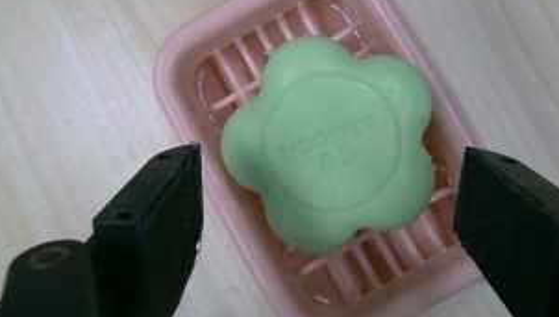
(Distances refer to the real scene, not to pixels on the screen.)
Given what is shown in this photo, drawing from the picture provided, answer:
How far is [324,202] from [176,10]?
0.109 metres

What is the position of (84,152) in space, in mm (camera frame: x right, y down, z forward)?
(-83, -2, 172)

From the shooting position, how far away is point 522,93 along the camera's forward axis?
0.157m

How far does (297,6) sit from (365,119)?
0.057 meters

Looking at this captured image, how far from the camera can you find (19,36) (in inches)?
6.85

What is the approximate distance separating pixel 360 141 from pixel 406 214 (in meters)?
0.025

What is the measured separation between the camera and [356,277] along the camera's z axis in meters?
0.148

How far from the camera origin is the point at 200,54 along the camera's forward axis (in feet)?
0.455

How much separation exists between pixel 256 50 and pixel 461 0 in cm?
8.7

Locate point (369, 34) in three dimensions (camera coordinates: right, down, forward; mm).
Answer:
(31, -43, 138)

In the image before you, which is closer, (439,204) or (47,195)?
(439,204)

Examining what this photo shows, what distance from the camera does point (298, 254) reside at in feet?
0.482

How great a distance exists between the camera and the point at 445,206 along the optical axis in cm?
14.5

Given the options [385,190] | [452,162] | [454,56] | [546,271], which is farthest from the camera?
[454,56]

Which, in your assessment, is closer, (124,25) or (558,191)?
(558,191)

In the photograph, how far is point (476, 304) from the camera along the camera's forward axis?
0.160 metres

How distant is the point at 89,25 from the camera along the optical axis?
0.563ft

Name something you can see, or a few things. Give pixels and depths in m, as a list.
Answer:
- pink plastic soap dish (204, 58): 0.141 m
